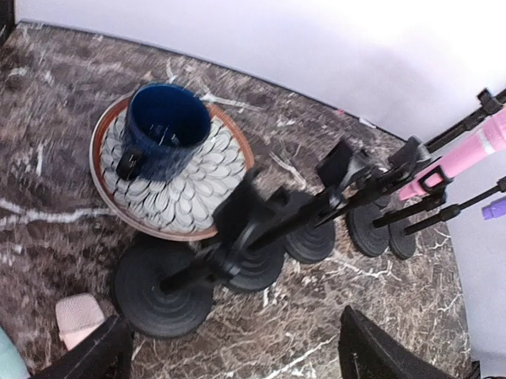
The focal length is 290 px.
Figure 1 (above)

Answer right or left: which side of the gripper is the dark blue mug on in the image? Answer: left
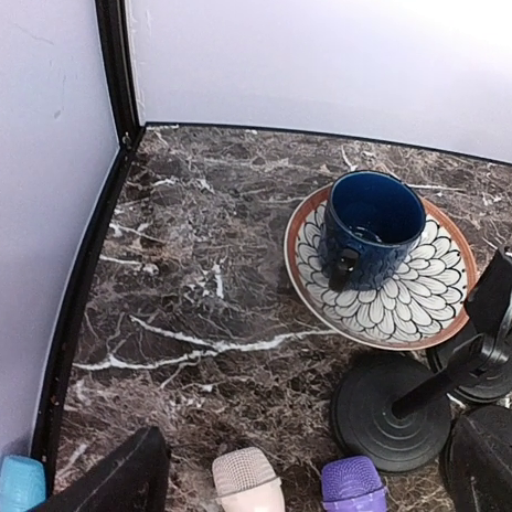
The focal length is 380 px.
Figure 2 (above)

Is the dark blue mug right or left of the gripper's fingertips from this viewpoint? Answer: right
